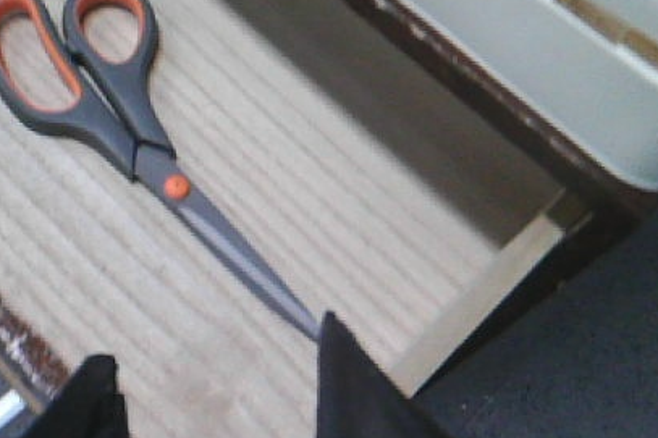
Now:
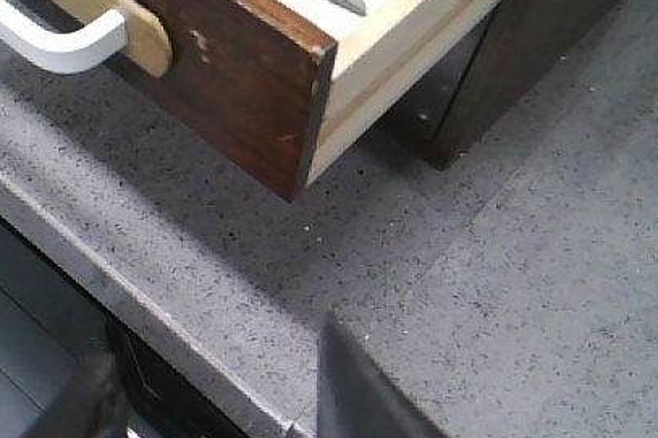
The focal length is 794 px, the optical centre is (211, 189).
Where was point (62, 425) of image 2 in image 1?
on the gripper
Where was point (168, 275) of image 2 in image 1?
out of view
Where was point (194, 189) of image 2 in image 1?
hidden
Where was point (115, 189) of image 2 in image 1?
hidden
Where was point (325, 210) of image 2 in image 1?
out of view
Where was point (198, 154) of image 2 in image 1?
hidden
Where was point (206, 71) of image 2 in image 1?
out of view
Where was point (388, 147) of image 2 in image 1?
hidden
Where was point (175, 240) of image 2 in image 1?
out of view
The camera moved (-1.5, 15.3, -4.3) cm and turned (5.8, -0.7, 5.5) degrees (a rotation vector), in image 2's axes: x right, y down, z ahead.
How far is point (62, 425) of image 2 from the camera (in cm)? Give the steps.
Match in image 1: it moves with the camera, so can't triangulate
Estimated depth ≈ 9.0 cm
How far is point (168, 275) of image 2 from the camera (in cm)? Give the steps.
Match in image 1: out of view, so can't triangulate
Estimated depth ≈ 38.3 cm
